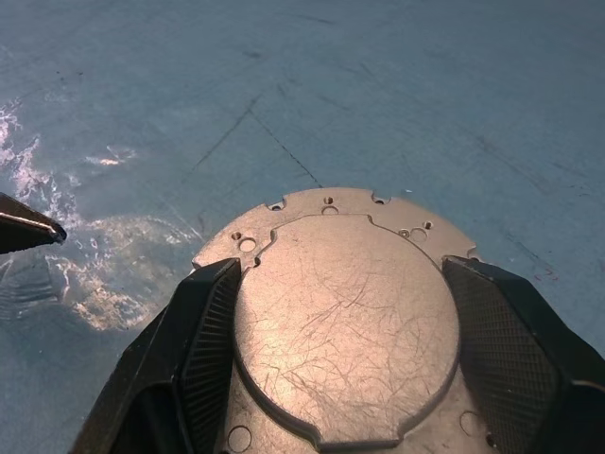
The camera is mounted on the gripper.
Okay, the spot at (509,286) versus the spot at (512,128): which one's closer to the camera?
Options: the spot at (512,128) | the spot at (509,286)
Answer:
the spot at (509,286)
I'm trying to tell which is farther from the camera, the spot at (157,129) or the spot at (21,245).
Options: the spot at (21,245) | the spot at (157,129)
Answer:
the spot at (157,129)
Report the depth value at the spot at (364,277).
Options: 6.1 centimeters | 9.6 centimeters
Answer:
9.6 centimeters
Where along the depth axis is the spot at (277,378), counting from the camera?
Options: 15.8 centimeters | 8.0 centimeters
Answer:
8.0 centimeters
